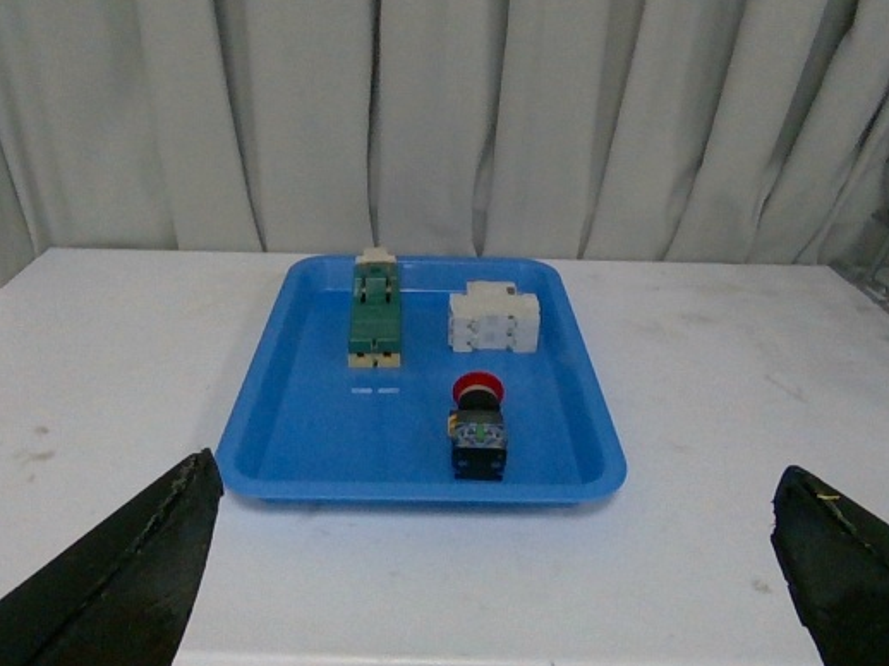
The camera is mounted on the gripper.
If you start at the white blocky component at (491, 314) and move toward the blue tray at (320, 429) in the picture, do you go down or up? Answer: down
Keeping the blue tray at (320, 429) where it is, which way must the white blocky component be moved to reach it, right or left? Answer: left
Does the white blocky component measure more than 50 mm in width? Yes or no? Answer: Yes.
